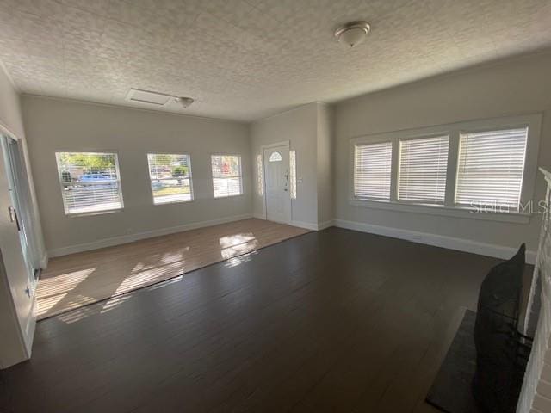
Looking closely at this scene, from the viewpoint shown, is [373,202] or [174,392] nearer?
[174,392]

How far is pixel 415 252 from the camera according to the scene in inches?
155

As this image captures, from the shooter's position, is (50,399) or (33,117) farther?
(33,117)

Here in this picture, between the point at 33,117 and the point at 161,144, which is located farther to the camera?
the point at 161,144

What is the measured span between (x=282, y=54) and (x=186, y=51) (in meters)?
1.10

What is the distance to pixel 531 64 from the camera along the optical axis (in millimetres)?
3105

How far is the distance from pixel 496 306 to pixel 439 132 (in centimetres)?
351

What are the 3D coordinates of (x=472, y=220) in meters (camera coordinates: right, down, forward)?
(3.14, 0.23, 3.78)

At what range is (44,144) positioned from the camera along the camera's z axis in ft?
13.2

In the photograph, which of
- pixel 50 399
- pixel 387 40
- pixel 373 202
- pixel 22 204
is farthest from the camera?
pixel 373 202

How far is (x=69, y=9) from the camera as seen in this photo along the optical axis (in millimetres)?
1930

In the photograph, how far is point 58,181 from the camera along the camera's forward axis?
13.8ft

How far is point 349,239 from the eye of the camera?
4691 mm

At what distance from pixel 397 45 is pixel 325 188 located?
308cm

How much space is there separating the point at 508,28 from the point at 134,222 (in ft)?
21.0

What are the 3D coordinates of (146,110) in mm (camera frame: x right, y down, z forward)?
(-2730, -2036, 5031)

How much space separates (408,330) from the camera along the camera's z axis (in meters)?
2.10

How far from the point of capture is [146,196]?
5188mm

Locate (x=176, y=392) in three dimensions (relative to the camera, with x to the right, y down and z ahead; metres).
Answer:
(-0.66, 1.24, 1.58)

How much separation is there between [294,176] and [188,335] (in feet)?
13.9

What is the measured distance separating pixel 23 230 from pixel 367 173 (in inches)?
230

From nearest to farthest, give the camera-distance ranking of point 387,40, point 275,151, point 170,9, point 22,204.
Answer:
point 170,9 < point 387,40 < point 22,204 < point 275,151

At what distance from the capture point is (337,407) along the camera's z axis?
1.45 metres
